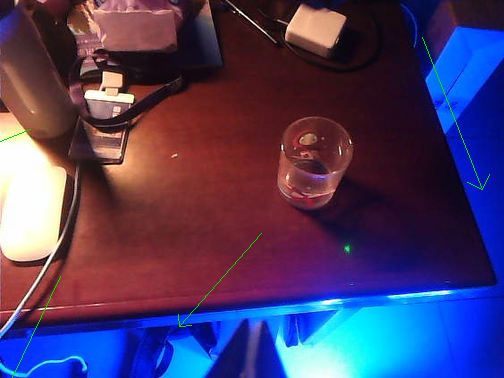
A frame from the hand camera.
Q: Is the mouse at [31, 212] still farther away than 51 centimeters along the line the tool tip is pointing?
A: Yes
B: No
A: B: No
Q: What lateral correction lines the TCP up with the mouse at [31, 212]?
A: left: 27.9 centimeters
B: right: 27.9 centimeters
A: A: left: 27.9 centimeters
